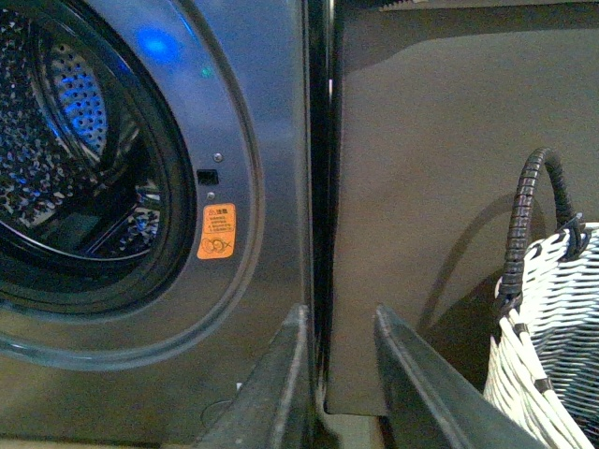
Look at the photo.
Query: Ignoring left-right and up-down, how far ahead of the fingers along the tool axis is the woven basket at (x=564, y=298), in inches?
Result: around 7.8 in
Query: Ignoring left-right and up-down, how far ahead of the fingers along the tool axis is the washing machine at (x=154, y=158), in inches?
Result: around 9.4 in
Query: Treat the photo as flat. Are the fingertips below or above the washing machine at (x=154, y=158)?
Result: below
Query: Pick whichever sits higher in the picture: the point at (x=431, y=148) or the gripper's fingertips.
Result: the point at (x=431, y=148)
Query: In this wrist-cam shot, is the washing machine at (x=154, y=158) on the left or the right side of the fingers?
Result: left
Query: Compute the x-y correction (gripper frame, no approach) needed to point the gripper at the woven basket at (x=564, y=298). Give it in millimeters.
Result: 246 mm to the right, then 166 mm down
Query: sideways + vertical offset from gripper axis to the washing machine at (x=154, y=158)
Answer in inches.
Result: 5.4 in to the left, then 1.6 in down
